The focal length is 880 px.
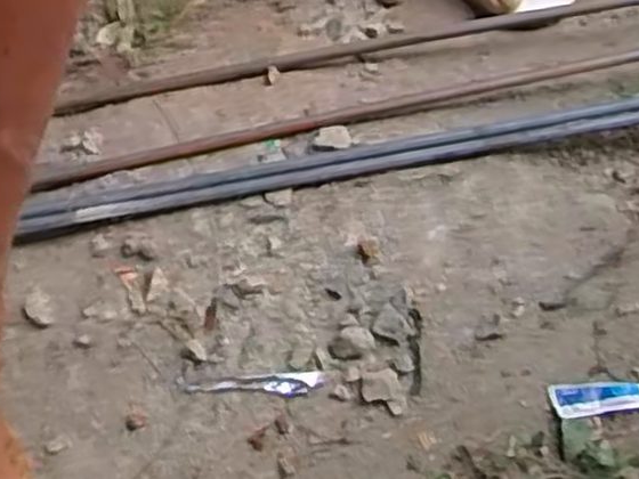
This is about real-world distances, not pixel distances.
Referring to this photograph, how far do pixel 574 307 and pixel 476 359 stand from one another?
6.9cm

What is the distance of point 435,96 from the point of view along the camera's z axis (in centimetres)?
57.8

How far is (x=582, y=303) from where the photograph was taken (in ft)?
1.767

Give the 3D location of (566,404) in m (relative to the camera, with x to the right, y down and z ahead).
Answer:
(0.146, 0.098, 0.517)

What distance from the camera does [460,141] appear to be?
560 millimetres

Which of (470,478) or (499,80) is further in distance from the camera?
(499,80)

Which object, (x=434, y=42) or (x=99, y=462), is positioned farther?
(x=434, y=42)

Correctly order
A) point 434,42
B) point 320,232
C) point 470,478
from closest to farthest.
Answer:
point 470,478
point 320,232
point 434,42

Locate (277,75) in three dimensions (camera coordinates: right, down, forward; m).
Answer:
(-0.028, -0.110, 0.596)

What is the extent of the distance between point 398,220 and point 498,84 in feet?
0.393

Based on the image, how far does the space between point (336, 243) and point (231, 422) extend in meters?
0.126

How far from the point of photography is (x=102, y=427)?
0.529 m

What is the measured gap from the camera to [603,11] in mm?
621

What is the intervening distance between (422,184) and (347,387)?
0.136 metres

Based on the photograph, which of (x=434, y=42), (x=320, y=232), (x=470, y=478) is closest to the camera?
(x=470, y=478)

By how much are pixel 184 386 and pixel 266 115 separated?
0.184 meters

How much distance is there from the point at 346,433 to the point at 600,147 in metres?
0.254

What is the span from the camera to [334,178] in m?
0.564

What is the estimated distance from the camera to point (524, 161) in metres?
0.574

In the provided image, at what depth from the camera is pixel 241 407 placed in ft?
1.739

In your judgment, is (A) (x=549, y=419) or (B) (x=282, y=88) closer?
(A) (x=549, y=419)

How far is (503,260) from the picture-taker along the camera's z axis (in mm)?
533

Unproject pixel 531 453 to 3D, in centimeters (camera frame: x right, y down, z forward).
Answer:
(12.2, 12.3, 50.2)
